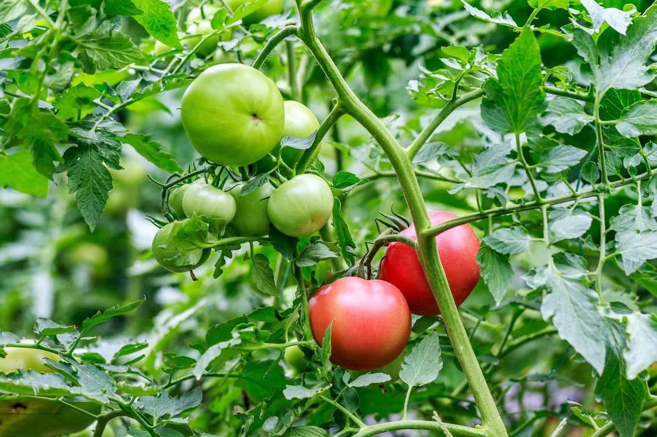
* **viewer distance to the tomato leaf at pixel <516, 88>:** 62.9 cm
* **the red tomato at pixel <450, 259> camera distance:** 74.1 cm
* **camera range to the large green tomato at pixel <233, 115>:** 66.8 cm
